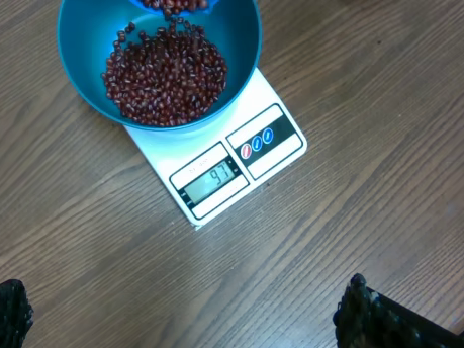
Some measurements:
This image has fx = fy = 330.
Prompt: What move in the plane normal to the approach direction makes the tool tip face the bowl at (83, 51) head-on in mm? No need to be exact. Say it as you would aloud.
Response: Left: ninety-eight millimetres / up: forty-nine millimetres.

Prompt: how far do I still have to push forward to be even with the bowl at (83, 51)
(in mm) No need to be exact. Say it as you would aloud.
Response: Two hundred fifty-one millimetres.

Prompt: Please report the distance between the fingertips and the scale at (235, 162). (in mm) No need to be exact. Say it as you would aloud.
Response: Two hundred sixty-two millimetres.

